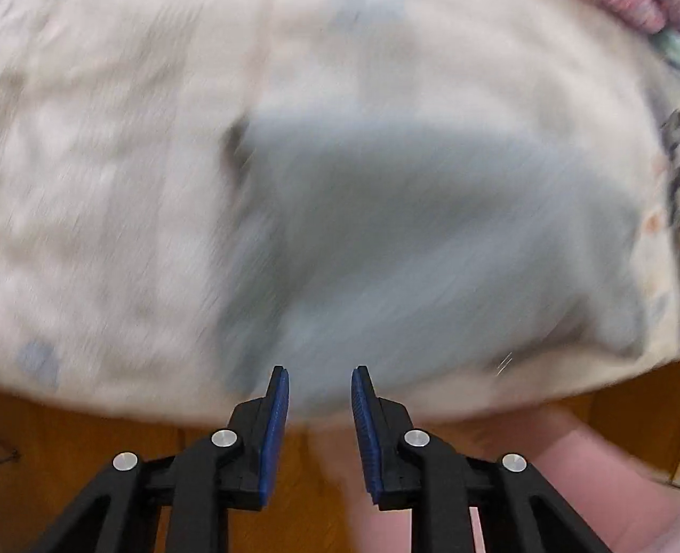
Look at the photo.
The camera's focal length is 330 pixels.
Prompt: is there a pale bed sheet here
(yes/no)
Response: Yes

